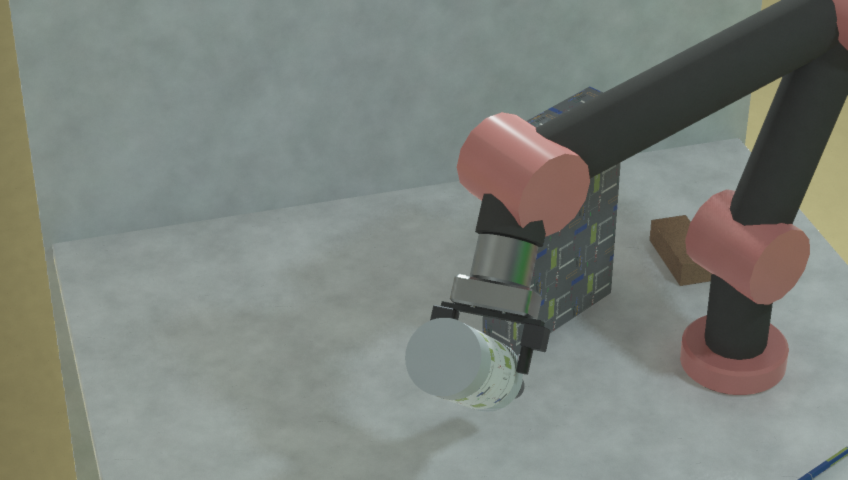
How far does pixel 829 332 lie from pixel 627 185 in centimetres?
40.3

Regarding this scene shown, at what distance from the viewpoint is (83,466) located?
2575 millimetres

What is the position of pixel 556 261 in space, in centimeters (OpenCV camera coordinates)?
(15.9, 2.6, 213.8)

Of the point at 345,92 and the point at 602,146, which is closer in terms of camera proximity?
the point at 602,146

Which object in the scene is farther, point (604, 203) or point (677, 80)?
point (604, 203)

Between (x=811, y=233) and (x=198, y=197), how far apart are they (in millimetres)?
822

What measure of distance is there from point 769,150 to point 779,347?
0.27m

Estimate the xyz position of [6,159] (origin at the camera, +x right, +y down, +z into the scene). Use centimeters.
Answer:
(-91.8, -17.7, 391.3)

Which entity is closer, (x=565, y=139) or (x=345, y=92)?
(x=565, y=139)

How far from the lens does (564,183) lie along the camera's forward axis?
1.84 metres

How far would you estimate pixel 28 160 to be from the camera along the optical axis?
3.91 metres

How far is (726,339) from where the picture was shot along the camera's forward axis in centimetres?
208.4

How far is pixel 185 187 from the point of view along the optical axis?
2.37 meters

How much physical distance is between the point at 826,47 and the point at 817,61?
0.02 metres

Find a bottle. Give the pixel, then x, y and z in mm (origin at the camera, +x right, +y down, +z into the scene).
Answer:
[463,365], at (38, 120, 1706)

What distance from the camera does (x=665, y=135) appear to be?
1.89m

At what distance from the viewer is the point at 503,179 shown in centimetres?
183.3

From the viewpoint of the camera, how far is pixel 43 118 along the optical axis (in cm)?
225.4
